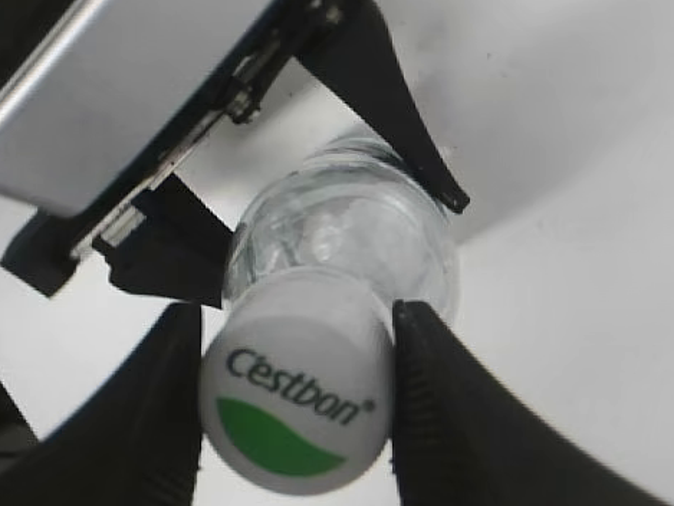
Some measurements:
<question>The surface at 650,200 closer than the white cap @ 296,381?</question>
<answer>No</answer>
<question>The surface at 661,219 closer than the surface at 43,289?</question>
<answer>No</answer>
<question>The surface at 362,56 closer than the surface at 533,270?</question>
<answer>Yes</answer>
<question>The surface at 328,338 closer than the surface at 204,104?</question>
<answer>Yes</answer>
